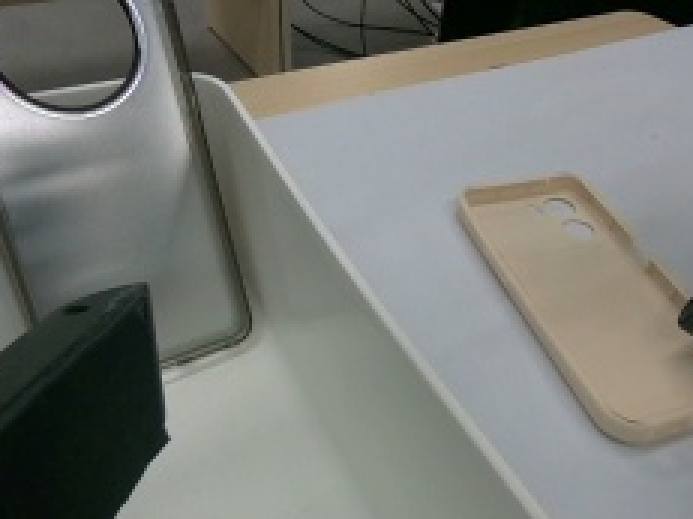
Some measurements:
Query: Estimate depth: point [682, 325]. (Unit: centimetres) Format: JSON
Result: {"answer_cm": 27.1}
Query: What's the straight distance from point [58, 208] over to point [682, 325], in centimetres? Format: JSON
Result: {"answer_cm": 25.7}
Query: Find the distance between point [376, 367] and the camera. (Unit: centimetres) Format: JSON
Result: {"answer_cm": 18.2}
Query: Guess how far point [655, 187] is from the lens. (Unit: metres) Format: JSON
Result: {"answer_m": 0.392}
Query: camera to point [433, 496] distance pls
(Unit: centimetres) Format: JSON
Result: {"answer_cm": 17.1}
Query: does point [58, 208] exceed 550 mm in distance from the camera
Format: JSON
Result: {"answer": false}
